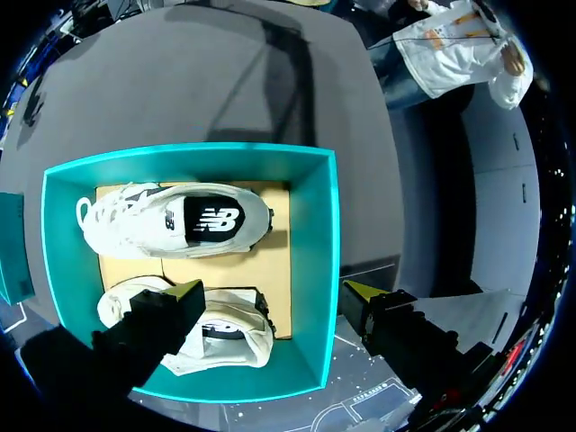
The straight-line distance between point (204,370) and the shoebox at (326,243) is 256 mm.
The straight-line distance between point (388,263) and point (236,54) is 566 mm.
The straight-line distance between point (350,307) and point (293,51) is 485 mm.
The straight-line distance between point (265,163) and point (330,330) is 196 mm.
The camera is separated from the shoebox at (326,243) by 190 mm.
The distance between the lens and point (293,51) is 318 mm.
